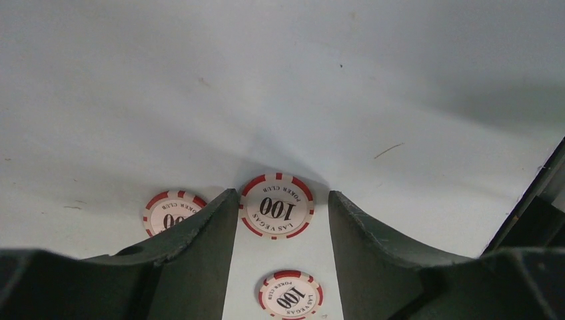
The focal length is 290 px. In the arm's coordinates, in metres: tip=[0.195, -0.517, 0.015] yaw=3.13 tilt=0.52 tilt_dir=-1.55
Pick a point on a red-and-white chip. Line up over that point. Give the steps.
Red-and-white chip: at (277, 200)
Spot straight below the gripper: (279, 193)
Gap right in the picture ≈ -0.002 m
Gap up in the picture ≈ -0.004 m
Picture right, in the arm's axes = (cos(yaw), sin(yaw)) = (cos(3.13), sin(3.13)) = (-1.000, 0.012)
Picture up, in the arm's axes = (-sin(yaw), cos(yaw)) = (-0.012, -1.000)
Move = gap right × picture right + gap up × picture up = -0.002 × (-1.000, 0.012) + (-0.004) × (-0.012, -1.000) = (0.002, 0.004) m
New position = tip + move = (0.195, -0.517) + (0.002, 0.004) = (0.197, -0.513) m
Length of the move = √(0.002² + 0.004²) = 0.004 m
Already lined up (within 0.02 m)? 0.004 < 0.02, so yes
